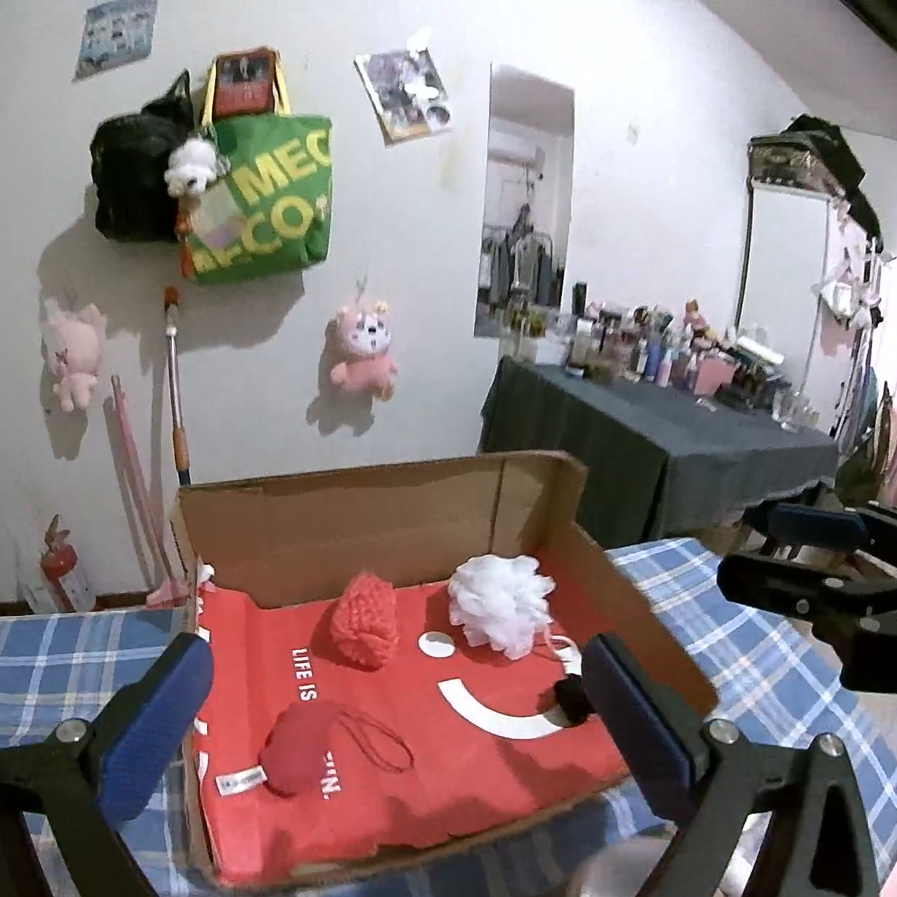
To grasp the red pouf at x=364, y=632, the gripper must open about 6 cm.
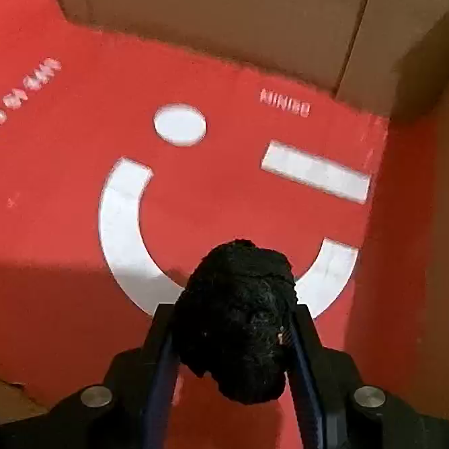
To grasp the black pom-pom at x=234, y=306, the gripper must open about 3 cm.
